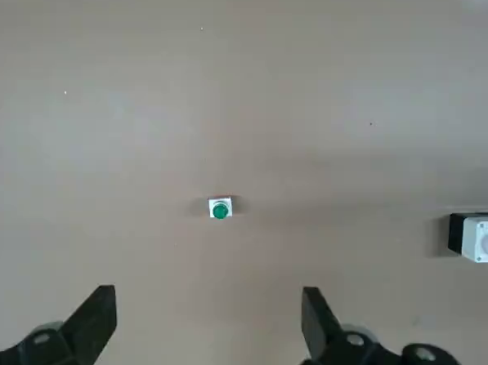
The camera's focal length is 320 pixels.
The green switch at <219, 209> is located 13.6 inches from the end effector's fingertips.
